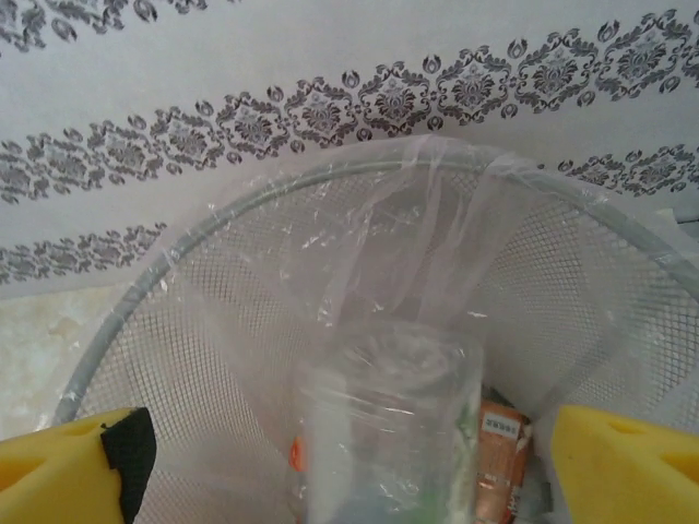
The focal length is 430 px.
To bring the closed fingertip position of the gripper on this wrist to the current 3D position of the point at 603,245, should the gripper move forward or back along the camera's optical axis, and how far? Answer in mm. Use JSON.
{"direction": "forward", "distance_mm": 82}

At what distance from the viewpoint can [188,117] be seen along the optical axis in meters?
0.345

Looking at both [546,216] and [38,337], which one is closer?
[546,216]

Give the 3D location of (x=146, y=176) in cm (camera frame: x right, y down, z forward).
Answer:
(-19.0, -8.5, 40.1)

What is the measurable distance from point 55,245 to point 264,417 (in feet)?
1.210

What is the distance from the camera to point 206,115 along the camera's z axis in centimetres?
34.4

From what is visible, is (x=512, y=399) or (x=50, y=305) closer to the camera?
(x=512, y=399)

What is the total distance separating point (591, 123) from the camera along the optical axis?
359mm

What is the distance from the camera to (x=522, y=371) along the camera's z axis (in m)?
0.304

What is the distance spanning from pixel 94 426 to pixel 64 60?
32.1 cm

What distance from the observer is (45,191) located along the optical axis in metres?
0.415

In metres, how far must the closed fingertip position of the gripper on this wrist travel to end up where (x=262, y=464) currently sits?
0.236

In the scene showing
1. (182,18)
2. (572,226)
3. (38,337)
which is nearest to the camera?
(572,226)

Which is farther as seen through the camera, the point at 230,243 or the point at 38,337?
the point at 38,337

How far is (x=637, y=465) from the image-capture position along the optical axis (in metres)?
0.068

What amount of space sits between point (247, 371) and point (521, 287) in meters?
0.168

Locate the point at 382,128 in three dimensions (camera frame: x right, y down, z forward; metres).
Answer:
(0.028, -0.116, 0.360)

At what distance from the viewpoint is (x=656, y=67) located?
12.38 inches

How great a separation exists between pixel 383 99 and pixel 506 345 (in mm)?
206

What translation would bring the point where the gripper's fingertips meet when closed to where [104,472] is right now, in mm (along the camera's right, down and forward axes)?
(-45, 2, -17)

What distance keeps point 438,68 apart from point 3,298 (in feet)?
2.119

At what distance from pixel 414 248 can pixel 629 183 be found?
0.312 m

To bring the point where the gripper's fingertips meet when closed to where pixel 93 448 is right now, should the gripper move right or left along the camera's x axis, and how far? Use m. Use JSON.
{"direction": "left", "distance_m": 0.045}

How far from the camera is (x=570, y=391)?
262 mm

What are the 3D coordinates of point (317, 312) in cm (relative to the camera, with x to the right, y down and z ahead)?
(-2.1, 2.9, 27.4)

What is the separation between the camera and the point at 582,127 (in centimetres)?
36.3

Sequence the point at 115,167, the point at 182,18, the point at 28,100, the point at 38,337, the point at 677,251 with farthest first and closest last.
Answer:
the point at 38,337 > the point at 115,167 > the point at 28,100 > the point at 182,18 > the point at 677,251
